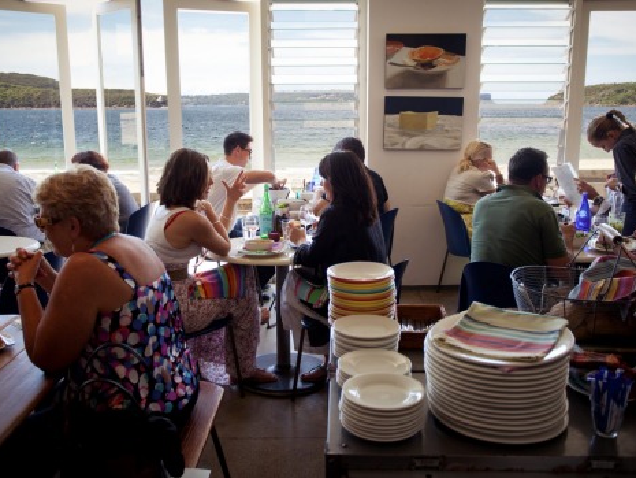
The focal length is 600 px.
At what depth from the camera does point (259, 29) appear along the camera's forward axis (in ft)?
18.0

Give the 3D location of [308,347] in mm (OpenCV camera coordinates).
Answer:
(-63, 713, 3991)

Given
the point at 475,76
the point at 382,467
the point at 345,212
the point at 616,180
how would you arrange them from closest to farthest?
the point at 382,467 → the point at 345,212 → the point at 616,180 → the point at 475,76

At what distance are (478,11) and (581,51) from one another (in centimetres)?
102

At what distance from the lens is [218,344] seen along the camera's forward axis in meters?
3.52

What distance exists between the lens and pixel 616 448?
1.24 m

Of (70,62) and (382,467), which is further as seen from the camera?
(70,62)

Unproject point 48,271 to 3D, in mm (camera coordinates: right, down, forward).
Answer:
(-974, 119, 2198)

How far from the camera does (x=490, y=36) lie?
17.4ft

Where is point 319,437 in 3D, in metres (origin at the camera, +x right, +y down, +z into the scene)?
(0.01, 0.97, 2.97)

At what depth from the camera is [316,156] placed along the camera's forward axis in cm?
586

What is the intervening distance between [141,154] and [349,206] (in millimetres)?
3211

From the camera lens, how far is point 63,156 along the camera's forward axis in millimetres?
5850

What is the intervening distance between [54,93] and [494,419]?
5.62 metres

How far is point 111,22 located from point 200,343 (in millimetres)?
3412

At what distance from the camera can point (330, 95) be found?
5.53 metres

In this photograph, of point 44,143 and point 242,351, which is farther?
point 44,143

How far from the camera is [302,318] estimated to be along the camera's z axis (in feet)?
10.7

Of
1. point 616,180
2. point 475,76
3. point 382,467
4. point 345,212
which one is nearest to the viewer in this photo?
point 382,467

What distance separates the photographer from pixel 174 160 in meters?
3.11

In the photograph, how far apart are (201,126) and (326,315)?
3.05 metres

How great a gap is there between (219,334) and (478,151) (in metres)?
2.83

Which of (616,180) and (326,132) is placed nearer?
(616,180)
